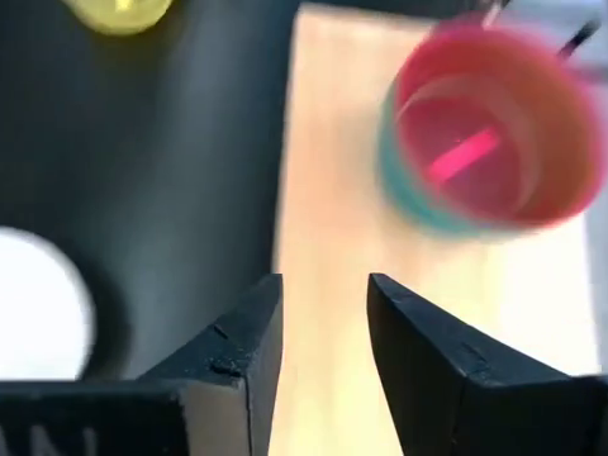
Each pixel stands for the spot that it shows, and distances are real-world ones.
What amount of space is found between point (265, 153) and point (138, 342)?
21.2 centimetres

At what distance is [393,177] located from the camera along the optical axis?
24.8 centimetres

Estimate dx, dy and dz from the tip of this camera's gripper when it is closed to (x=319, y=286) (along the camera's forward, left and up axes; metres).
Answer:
(0.134, -0.001, -0.016)

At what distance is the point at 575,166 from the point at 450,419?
229mm

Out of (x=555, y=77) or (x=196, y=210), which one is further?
(x=196, y=210)

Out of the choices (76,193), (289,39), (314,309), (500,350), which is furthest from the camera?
(289,39)

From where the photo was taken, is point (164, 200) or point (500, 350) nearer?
point (500, 350)

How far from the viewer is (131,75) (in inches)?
16.30

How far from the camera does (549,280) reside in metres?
0.27

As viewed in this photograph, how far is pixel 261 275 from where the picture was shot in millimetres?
384

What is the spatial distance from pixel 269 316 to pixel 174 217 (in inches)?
12.91

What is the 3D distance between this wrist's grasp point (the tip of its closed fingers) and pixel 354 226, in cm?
15.0

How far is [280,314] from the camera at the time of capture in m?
0.09

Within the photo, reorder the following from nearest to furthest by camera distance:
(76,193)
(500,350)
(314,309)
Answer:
(500,350) → (314,309) → (76,193)

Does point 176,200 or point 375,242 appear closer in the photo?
point 375,242

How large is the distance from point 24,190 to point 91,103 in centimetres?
10.5

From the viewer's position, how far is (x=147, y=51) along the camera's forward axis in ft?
1.39

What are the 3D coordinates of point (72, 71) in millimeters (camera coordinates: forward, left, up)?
(406, 232, 157)

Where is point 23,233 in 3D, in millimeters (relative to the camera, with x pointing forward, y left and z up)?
(360, 251, -5)

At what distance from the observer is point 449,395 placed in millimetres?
66

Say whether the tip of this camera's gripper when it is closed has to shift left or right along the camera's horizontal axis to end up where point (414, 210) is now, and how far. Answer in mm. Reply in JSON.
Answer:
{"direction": "right", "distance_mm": 59}

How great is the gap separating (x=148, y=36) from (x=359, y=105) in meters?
0.28

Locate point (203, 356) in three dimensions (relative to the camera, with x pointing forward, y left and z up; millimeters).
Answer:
(64, 16, -20)

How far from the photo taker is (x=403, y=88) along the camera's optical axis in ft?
0.77

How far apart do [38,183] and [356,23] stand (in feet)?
1.02

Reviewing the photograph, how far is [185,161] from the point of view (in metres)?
0.40

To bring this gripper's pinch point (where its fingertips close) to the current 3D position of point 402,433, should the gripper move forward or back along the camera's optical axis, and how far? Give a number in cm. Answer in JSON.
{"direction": "back", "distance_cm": 2.4}
